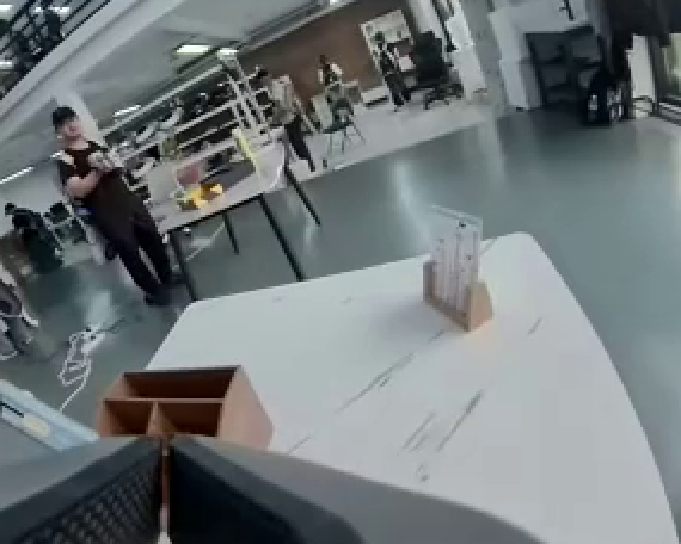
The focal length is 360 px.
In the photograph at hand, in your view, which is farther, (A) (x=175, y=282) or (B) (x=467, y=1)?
(B) (x=467, y=1)

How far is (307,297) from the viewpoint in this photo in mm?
694

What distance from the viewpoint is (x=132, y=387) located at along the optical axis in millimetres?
431

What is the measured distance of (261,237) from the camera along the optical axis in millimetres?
3140

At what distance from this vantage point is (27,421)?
188 mm

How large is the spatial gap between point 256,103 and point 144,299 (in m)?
2.577

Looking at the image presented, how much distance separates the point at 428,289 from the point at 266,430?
0.315 metres

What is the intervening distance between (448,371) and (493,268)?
219mm

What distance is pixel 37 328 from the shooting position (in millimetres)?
2773

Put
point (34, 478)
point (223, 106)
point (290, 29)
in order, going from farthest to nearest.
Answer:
point (290, 29)
point (223, 106)
point (34, 478)

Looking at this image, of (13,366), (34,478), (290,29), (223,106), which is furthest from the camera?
(290,29)

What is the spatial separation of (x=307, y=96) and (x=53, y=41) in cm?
376.3

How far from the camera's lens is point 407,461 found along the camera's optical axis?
1.241 ft

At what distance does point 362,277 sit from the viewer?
69.8 cm

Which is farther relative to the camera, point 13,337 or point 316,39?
point 316,39

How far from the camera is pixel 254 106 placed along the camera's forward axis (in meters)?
3.846

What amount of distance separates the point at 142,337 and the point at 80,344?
28.25 inches

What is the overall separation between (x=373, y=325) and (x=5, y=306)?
3531mm

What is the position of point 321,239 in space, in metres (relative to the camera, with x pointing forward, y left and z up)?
(2.825, 0.137, 0.243)

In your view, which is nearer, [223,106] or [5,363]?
[5,363]

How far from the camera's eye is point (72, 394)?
1775mm

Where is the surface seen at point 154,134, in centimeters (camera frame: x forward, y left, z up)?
(372.8, 208.2, 168.3)

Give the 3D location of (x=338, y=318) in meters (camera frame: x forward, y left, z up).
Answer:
(0.617, 0.002, -0.076)
